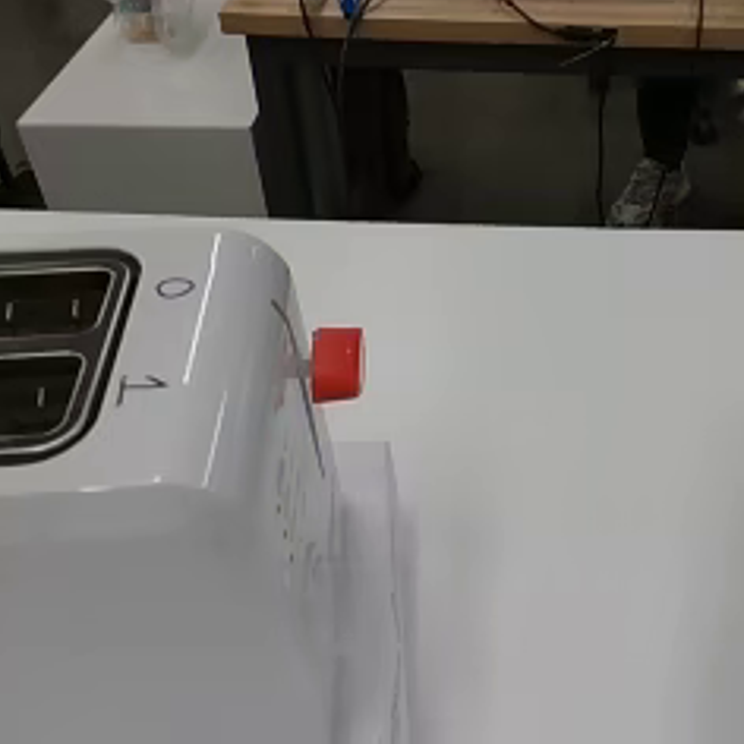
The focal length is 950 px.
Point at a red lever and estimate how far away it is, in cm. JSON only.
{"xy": [335, 357], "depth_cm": 37.2}
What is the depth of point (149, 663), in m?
0.344
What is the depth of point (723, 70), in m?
1.202
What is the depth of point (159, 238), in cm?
37.4
